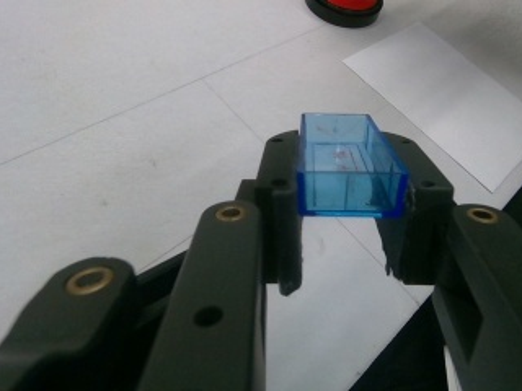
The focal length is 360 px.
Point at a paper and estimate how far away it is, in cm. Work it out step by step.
Pixel: (472, 118)
Endpoints: (385, 39), (521, 159)
Size in pixels = sqrt((521 - 385)^2 + (159 - 39)^2) = 181 px
True size ≈ 14.7 cm
Distance = focal length * true size / size in pixels = 360 * 14.7 / 181 = 29.2 cm
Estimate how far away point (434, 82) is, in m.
0.288
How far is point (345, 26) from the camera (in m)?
0.300
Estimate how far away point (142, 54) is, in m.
0.240
